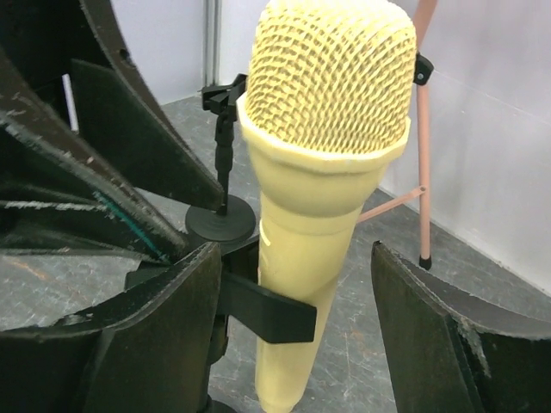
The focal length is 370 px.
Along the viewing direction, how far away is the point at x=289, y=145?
Roughly 0.095 m.
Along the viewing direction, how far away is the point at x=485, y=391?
Roughly 0.059 m.
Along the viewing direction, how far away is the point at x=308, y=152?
Roughly 0.094 m.
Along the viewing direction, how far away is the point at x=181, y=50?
Roughly 0.879 m.
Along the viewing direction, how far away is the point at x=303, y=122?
Roughly 0.093 m.
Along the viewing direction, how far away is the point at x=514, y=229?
Roughly 0.602 m.
